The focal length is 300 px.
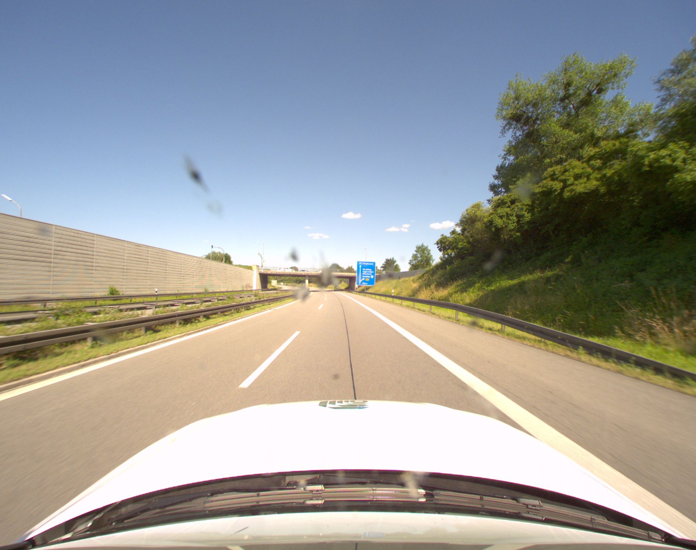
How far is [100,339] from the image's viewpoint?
25.1 ft

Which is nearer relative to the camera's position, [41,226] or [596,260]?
[596,260]

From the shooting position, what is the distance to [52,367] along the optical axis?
5543 millimetres

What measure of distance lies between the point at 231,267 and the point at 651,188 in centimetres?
6537

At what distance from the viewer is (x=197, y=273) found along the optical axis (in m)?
47.7

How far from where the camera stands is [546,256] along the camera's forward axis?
18881mm

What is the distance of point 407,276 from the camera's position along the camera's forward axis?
59606mm

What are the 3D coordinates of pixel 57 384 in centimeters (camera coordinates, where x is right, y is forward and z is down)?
(-495, 490, 185)

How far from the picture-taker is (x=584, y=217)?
1885 cm

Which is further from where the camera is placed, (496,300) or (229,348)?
(496,300)

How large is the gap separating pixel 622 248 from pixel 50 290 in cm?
3667

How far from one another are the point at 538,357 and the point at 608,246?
13075mm

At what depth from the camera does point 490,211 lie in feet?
88.9

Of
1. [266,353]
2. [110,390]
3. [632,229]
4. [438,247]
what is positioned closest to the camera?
[110,390]

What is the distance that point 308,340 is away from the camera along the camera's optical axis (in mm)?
8753

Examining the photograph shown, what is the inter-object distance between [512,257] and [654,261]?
1184 cm

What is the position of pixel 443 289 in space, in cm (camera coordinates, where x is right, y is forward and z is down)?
(888, 2833, 138)

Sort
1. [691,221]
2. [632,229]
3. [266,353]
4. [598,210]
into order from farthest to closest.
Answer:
[598,210], [632,229], [691,221], [266,353]

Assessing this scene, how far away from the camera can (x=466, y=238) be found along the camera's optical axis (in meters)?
33.9

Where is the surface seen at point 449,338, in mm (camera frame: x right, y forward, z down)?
(2909, 8732, 1812)

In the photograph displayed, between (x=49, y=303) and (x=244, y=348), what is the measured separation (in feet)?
65.7

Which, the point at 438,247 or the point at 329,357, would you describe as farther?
the point at 438,247

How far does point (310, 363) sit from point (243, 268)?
73.9 metres
